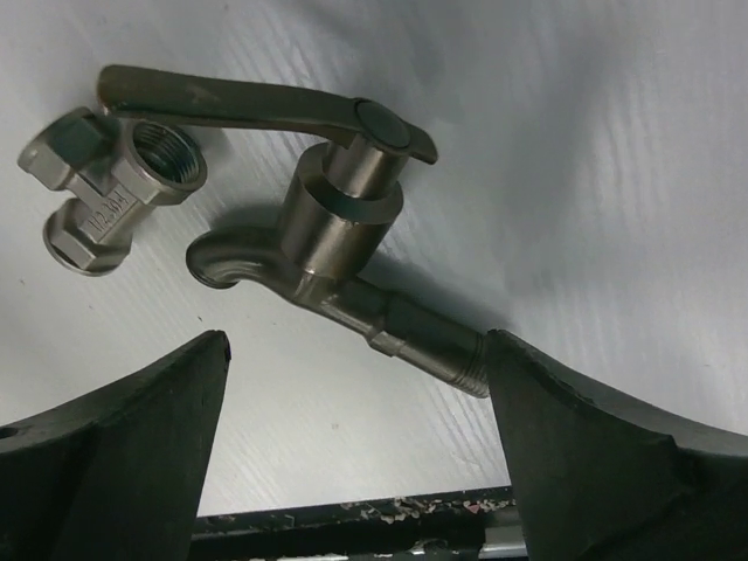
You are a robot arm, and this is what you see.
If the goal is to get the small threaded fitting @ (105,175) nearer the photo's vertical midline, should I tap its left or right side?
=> left
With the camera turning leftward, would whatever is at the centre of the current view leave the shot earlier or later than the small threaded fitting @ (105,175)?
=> earlier
